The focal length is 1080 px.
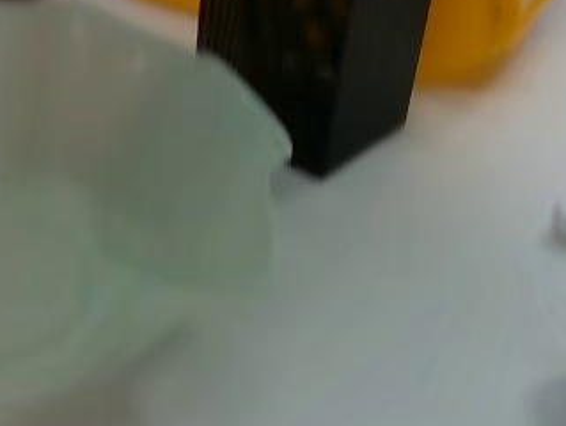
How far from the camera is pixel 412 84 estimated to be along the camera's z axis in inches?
18.91

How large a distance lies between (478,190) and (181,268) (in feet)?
0.518

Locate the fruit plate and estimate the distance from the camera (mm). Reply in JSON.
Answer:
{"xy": [210, 151], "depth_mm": 373}

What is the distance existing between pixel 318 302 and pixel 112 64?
120mm

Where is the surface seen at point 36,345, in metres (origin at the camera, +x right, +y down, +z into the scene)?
(-0.078, 0.042, 0.340)

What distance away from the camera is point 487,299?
0.392m

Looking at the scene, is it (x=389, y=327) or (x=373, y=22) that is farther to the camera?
(x=373, y=22)

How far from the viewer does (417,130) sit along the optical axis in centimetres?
49.4

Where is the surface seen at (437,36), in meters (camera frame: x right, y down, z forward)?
(0.072, -0.082, 0.507)

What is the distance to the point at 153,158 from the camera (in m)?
0.394

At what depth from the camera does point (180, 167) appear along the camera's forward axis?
0.382 m

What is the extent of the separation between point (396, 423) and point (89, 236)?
133mm

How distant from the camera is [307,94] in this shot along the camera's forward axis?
0.431 meters

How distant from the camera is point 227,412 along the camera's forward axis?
1.073 ft

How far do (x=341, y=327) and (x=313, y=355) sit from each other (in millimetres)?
19

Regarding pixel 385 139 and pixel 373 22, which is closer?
pixel 373 22

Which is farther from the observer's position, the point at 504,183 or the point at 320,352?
the point at 504,183

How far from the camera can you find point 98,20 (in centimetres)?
41.1
